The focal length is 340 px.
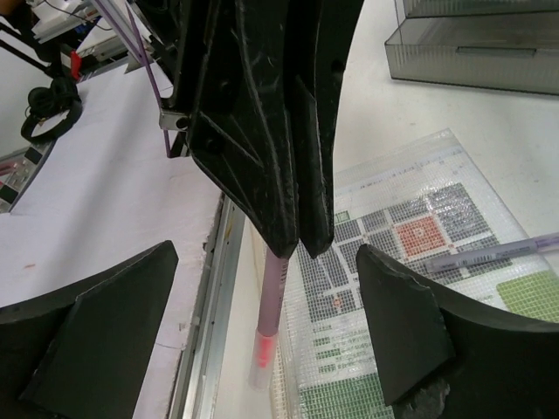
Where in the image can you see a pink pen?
(271, 305)

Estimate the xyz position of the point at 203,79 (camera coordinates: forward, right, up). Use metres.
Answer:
(0.151, -0.034, 0.060)

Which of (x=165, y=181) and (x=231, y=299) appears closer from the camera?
(x=231, y=299)

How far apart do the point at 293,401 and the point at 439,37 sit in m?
0.430

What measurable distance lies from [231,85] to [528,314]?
0.255m

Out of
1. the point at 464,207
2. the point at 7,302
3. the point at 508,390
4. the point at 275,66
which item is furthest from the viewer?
the point at 7,302

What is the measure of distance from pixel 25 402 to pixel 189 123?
0.131m

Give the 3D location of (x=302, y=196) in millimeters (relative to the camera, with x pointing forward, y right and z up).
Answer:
(147, 10, 8)

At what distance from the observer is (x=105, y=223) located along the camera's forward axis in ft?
1.698

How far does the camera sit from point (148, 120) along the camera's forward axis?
2.168 ft

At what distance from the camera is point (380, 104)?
1.403 ft

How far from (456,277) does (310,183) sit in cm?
19.7

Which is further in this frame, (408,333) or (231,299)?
(231,299)

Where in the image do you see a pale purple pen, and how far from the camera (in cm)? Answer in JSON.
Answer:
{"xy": [524, 244], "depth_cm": 26.5}

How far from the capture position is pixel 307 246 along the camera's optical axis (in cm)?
14.7

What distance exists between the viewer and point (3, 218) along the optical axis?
0.670 meters

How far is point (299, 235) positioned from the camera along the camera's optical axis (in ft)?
0.449

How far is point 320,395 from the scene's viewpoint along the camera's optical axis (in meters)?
0.266

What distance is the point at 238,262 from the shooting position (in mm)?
378
